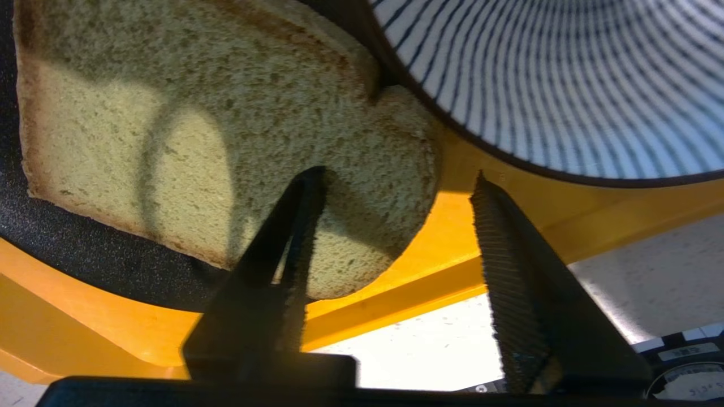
(1) Checking: how far is point [97, 93] from my camera right now?
Solution: ~11.5 centimeters
(2) What's the depth of point [276, 105] in this frame?
Solution: ~10.9 centimeters
(3) What is the distance between point [596, 125] and point [276, 105], measured point to point?
Solution: ~8.4 centimeters
(4) Work out whether point [80, 278] or point [542, 133] is the more distant one.
Solution: point [80, 278]
(5) Checking: how far is point [660, 260] from my camera right now?
Solution: ~17.1 centimeters
(6) What is the direct line distance between point [542, 133] and point [80, 278]?
Solution: ~20.2 centimeters
